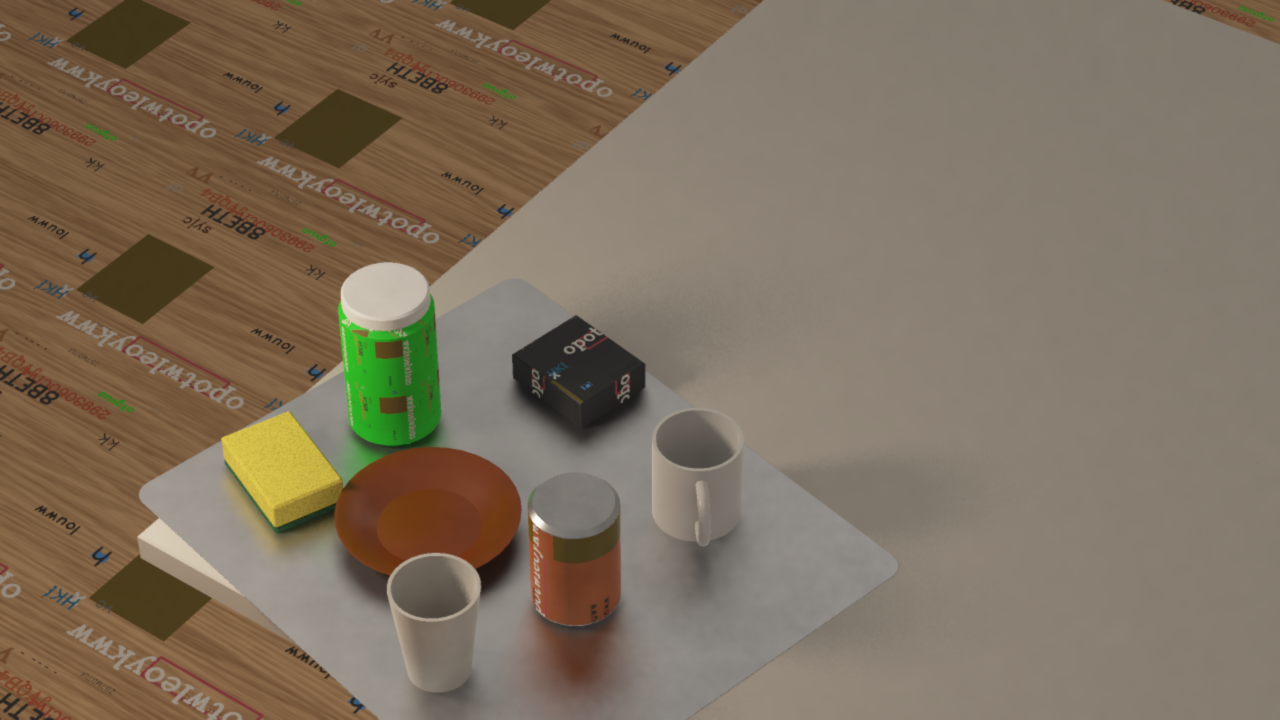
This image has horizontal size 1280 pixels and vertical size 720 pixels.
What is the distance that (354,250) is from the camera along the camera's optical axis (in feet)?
12.78

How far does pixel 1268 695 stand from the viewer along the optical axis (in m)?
2.31

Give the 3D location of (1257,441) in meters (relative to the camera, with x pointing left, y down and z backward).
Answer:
(-0.536, 0.071, -2.531)

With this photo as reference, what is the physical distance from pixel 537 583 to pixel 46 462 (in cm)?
140.1

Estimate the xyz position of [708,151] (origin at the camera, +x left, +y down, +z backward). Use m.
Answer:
(-0.067, -0.203, -2.833)

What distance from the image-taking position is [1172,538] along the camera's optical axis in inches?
96.22

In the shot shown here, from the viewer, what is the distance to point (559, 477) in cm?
234.1

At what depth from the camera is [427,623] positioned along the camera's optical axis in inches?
88.47

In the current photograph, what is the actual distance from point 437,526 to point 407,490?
0.05 meters

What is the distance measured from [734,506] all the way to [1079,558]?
29.0cm

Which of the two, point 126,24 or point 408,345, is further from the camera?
point 126,24

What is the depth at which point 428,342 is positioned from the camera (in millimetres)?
2466

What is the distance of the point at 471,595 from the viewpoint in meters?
2.30

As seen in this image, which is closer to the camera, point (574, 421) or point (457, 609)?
point (457, 609)

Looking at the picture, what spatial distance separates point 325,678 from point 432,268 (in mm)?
728

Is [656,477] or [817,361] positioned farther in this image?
[817,361]

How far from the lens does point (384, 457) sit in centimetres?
248.6
